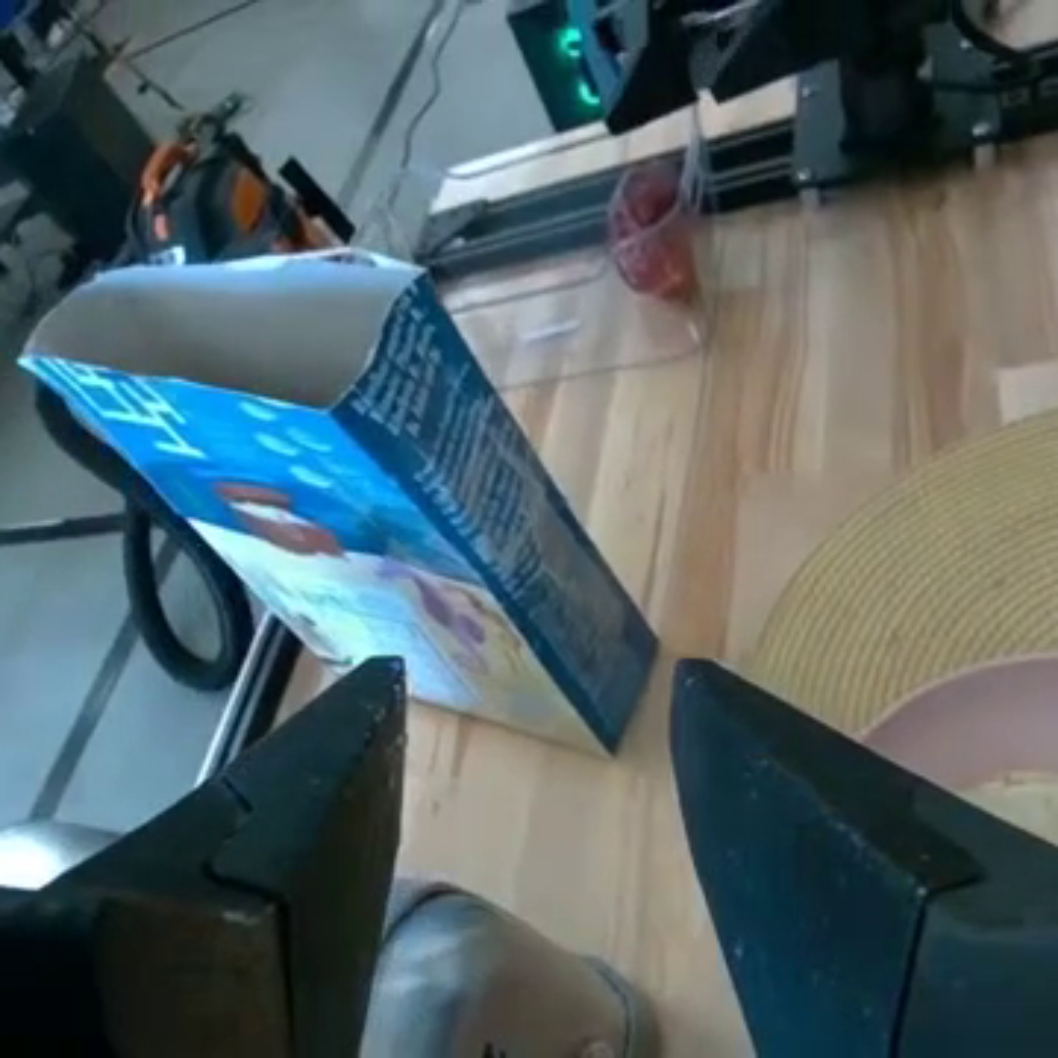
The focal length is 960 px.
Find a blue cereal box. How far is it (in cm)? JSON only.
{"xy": [277, 380], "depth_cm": 32.8}
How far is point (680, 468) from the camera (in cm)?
58.2
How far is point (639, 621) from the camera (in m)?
0.481
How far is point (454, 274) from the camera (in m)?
0.821
